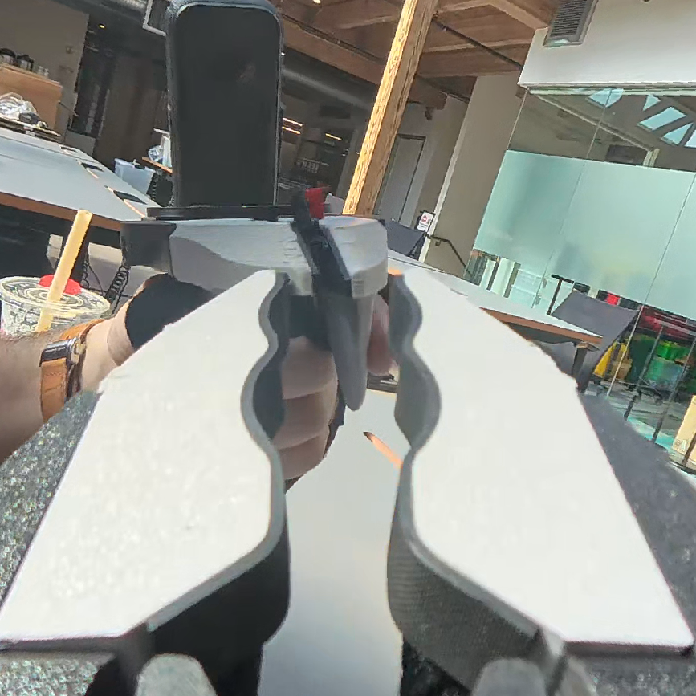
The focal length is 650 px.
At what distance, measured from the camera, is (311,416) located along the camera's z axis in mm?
234

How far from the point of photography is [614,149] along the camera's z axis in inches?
190.47

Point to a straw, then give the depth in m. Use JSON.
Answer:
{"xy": [73, 250], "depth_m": 0.570}

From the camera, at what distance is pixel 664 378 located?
438.6cm

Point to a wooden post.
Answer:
[397,92]

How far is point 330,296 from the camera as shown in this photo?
0.172m

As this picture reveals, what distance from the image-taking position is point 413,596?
74 mm
